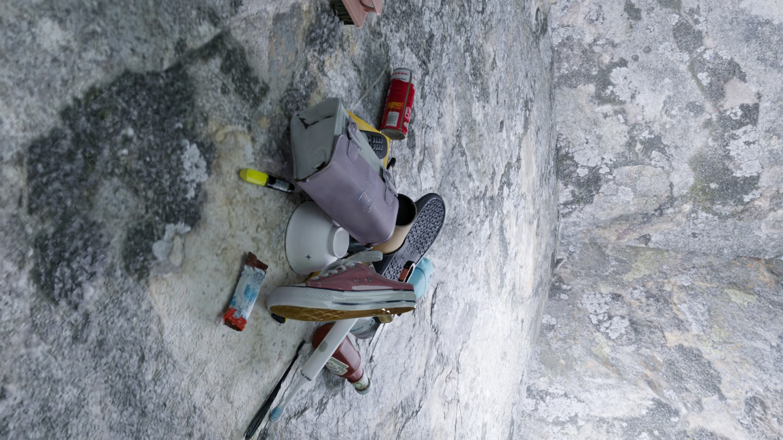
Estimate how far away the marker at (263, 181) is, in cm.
78.4
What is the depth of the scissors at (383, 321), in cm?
107.1
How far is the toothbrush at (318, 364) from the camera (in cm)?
88.1
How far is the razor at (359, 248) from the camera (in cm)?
98.1
